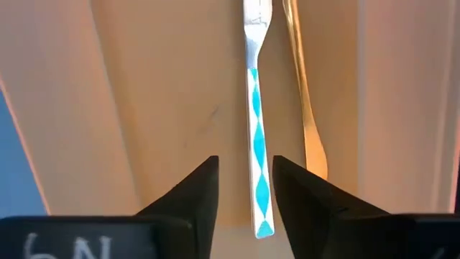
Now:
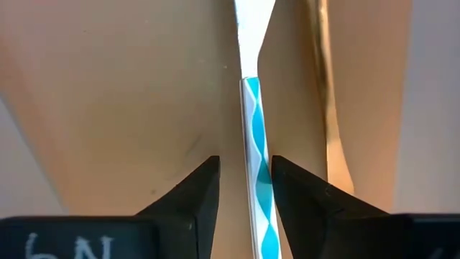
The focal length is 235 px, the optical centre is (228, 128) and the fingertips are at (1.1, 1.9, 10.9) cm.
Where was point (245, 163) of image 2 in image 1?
[246, 127]
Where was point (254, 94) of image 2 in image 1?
[254, 79]
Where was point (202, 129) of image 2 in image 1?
[219, 101]
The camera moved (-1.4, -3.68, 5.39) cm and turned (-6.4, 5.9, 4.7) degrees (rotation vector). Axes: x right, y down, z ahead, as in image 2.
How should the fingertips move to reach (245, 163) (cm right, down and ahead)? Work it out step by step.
Match in image 1: (246, 127)
Lens distortion: small
Without the rotation = (246, 127) rotated by (6.4, -5.9, -4.7) degrees = (221, 100)
Disparity in y = 100 - 163 = -63 px
Pixels from centre = 100 - 128 = -28 px
Depth = (focal length * move down - pixels from centre * move ahead) / disparity = (235 * (-3.68) - (-28) * 5.39) / (-63) = (-864.8 - (-150.92)) / (-63) = -713.88 / (-63) = 11.3 cm
Right of the camera = (x - centre x) * depth / focal length = (245 - 228) * 11.3 / 235 = 0.8 cm
Down from the camera = (y - centre y) * depth / focal length = (163 - 128) * 11.3 / 235 = 1.7 cm
From the fingertips = (right, down, depth) - fingertips = (0.8, 1.7, 11.3) - (1.1, 1.9, 10.9) = (-0.3, -0.2, 0.4) cm
Would the fingertips close on that exact spot? yes
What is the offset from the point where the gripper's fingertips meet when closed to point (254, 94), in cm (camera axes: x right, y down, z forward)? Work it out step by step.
Match in image 1: (254, 79)
Lens distortion: small
Without the rotation = (254, 79) rotated by (6.4, -5.9, -4.7) degrees = (225, 50)
Disparity in y = 50 - 94 = -44 px
Pixels from centre = 50 - 128 = -78 px
Depth = (focal length * move down - pixels from centre * move ahead) / disparity = (235 * (-3.68) - (-78) * 5.39) / (-44) = (-864.8 - (-420.42)) / (-44) = -444.38 / (-44) = 10.1 cm
Right of the camera = (x - centre x) * depth / focal length = (254 - 228) * 10.1 / 235 = 1.1 cm
Down from the camera = (y - centre y) * depth / focal length = (94 - 128) * 10.1 / 235 = -1.5 cm
From the fingertips = (right, down, depth) - fingertips = (1.1, -1.5, 10.1) - (1.1, 1.9, 10.9) = (0.0, -3.4, -0.8) cm
Would the fingertips close on that exact spot? no
